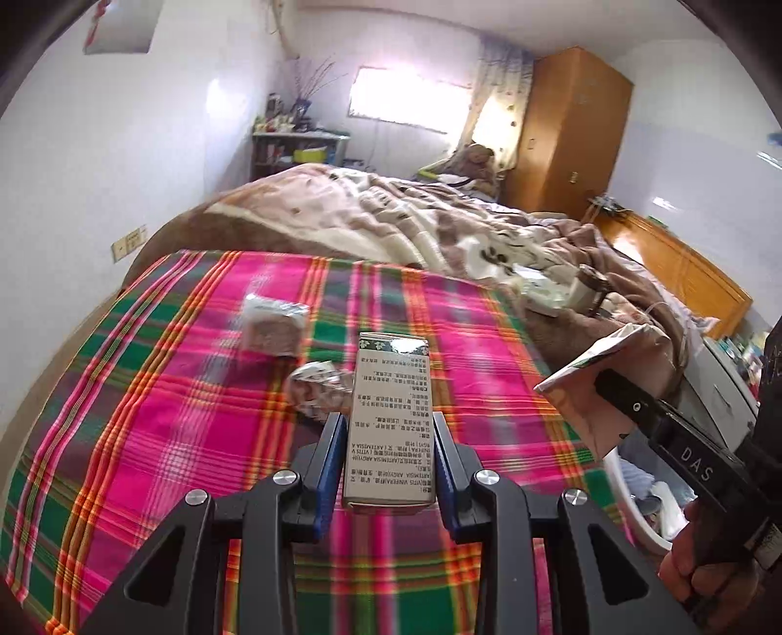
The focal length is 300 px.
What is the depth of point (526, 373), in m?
0.329
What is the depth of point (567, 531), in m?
0.053
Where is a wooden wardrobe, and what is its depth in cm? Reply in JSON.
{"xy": [567, 127], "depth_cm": 135.3}
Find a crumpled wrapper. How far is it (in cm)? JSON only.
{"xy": [318, 391], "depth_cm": 22.5}
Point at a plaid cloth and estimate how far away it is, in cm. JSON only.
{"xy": [171, 391], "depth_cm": 21.2}
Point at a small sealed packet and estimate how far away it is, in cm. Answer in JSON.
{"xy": [274, 325], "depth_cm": 24.3}
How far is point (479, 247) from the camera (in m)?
0.786
